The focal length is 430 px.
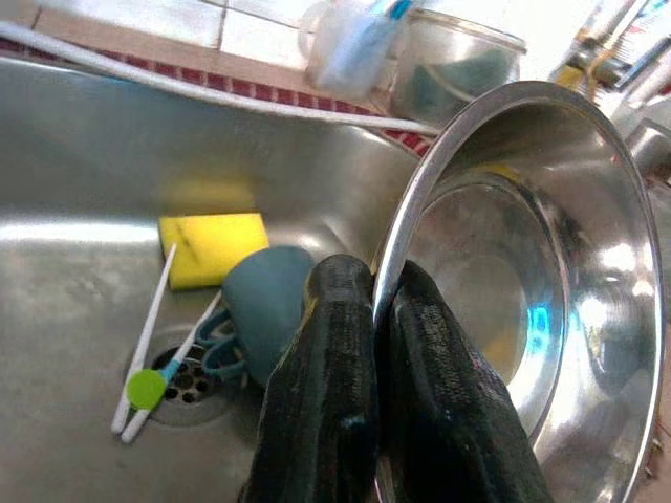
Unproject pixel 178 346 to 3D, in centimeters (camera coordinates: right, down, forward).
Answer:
(-12.3, 7.4, 32.2)

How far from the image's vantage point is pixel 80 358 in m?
0.290

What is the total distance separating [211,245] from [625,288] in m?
0.303

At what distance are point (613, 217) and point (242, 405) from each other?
0.261 metres

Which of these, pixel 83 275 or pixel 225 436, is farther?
pixel 83 275

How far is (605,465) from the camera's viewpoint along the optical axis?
0.161 meters

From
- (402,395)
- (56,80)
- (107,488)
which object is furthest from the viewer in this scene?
(56,80)

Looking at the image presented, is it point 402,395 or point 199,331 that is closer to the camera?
point 402,395

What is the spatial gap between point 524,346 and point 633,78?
1.612 feet

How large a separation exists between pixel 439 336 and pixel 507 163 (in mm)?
105

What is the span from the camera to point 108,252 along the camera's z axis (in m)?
0.354

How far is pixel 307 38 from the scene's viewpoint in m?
0.385

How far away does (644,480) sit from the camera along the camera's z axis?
0.171 metres

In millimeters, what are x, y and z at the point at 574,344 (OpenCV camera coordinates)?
(102, 41, 183)

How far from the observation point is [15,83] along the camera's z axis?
0.270m

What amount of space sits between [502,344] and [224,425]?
0.207 meters

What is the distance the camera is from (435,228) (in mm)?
143

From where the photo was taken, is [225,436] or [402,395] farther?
[225,436]

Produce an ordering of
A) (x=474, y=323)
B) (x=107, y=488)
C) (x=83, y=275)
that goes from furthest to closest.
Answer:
(x=83, y=275)
(x=107, y=488)
(x=474, y=323)

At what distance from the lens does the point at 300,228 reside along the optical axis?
0.437 metres

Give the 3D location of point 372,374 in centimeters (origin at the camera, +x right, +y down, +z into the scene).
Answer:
(0.5, 1.9, 6.5)

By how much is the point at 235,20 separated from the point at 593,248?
0.347 meters

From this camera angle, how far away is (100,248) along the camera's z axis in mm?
352
